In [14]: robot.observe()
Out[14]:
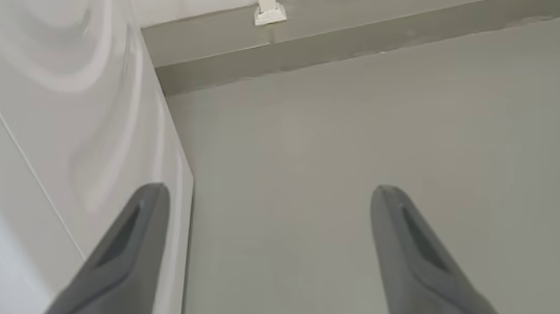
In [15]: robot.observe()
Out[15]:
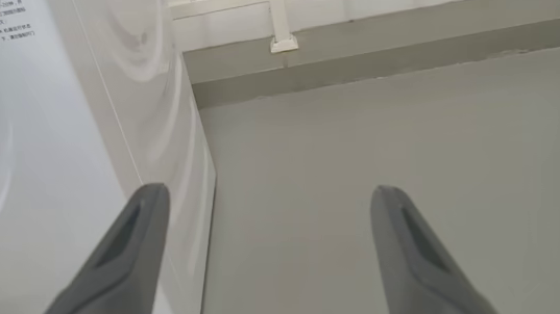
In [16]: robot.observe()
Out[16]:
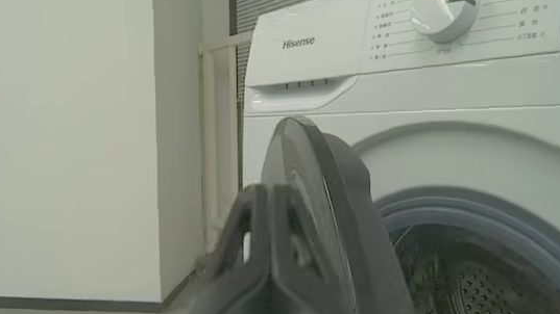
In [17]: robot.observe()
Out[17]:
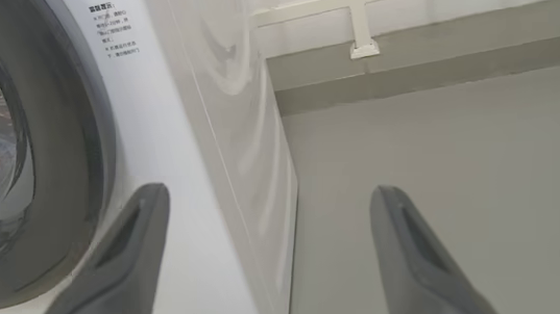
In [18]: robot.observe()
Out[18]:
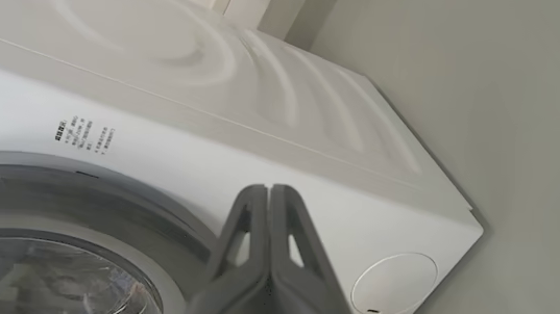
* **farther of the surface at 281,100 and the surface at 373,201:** the surface at 281,100
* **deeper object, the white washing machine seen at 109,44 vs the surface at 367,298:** the surface at 367,298
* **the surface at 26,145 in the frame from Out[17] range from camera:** 47 cm
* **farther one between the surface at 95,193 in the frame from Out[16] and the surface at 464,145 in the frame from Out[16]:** the surface at 95,193 in the frame from Out[16]
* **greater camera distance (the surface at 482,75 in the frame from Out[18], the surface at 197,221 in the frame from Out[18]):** the surface at 482,75 in the frame from Out[18]
